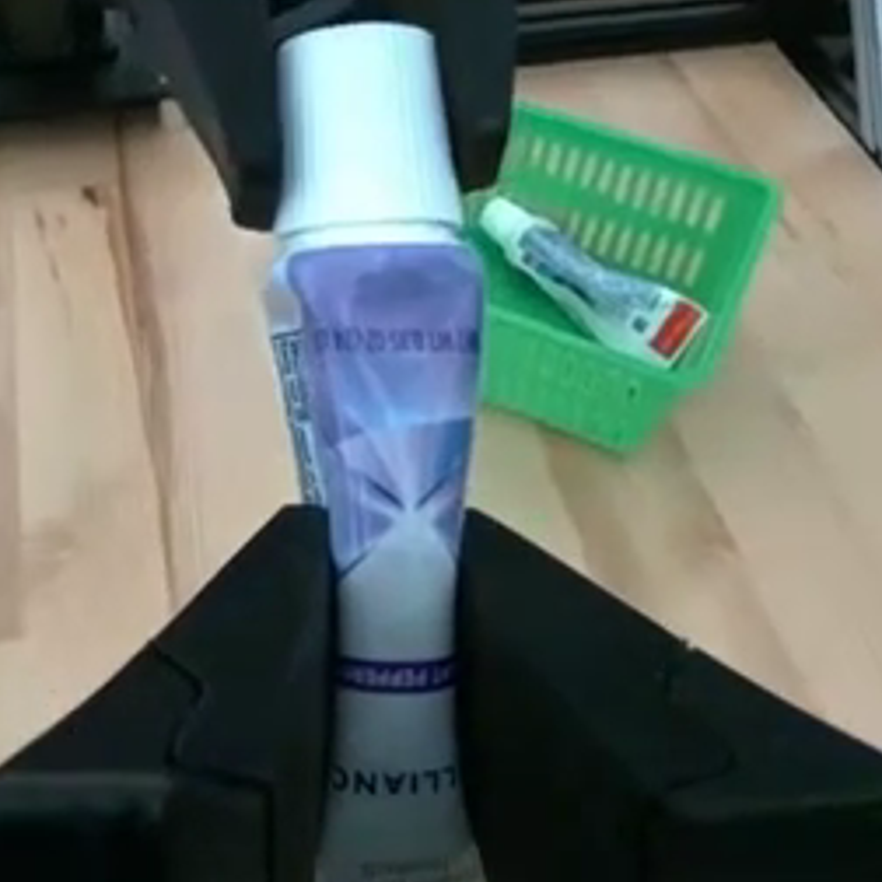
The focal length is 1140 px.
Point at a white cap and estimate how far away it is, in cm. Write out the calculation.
Position in the image: (362, 96)
Endpoints: (286, 133), (443, 123)
Span in the image = √((443 − 286)² + (133 − 123)²) = 157 px
Real span ≈ 1.4 cm
Distance = focal length × real span / span in the image = 1140 × 1.4 / 157 = 10.2 cm
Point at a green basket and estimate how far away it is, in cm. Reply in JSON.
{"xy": [659, 208], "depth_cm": 42.9}
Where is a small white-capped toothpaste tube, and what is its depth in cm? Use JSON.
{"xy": [628, 309], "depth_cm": 40.9}
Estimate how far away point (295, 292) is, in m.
0.09
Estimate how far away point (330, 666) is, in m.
0.09
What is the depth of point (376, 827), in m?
0.09
